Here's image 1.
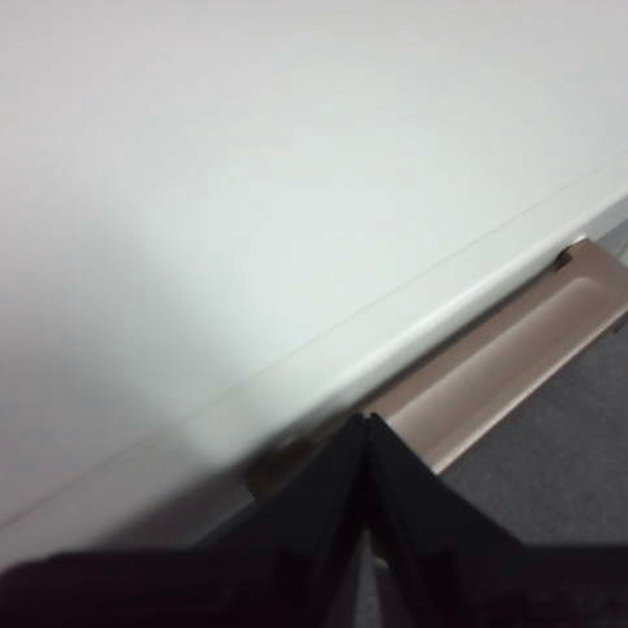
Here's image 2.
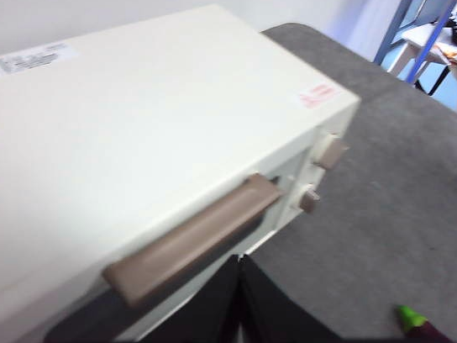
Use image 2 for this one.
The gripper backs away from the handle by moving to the right.
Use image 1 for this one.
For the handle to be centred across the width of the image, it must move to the left.
